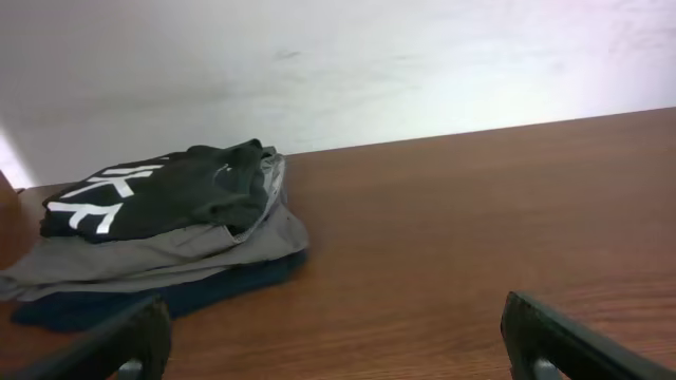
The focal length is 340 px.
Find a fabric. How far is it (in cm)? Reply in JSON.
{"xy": [64, 259], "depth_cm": 30.9}
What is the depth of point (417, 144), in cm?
60.3
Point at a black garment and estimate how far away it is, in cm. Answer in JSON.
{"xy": [193, 186], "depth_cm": 38.5}
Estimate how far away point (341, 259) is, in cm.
36.6
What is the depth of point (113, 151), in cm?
60.4
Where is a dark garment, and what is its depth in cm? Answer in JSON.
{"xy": [67, 311], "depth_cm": 30.7}
